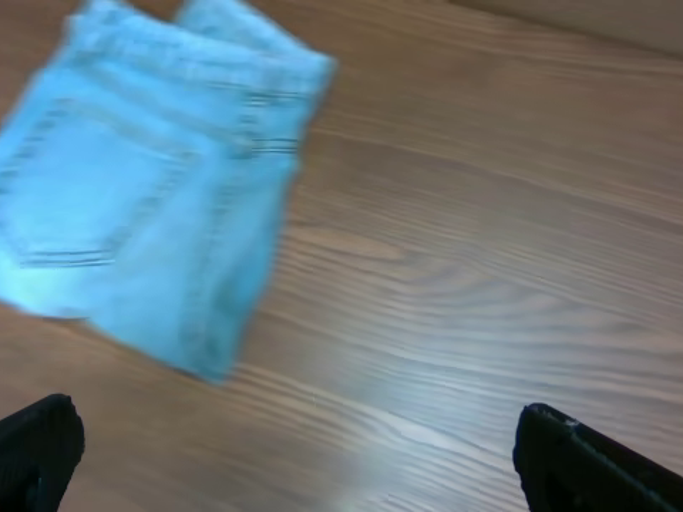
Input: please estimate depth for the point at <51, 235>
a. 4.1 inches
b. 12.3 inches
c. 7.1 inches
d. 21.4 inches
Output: b. 12.3 inches
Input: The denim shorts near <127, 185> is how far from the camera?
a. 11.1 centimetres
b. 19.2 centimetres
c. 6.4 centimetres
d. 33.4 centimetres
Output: d. 33.4 centimetres
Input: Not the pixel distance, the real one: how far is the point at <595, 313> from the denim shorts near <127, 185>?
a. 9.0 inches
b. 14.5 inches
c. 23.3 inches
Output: b. 14.5 inches
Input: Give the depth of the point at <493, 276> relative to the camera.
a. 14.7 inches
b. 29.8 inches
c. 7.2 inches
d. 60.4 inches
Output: a. 14.7 inches
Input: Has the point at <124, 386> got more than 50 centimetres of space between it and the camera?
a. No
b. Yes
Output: a. No
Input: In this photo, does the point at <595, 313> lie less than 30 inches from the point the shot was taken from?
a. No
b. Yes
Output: b. Yes
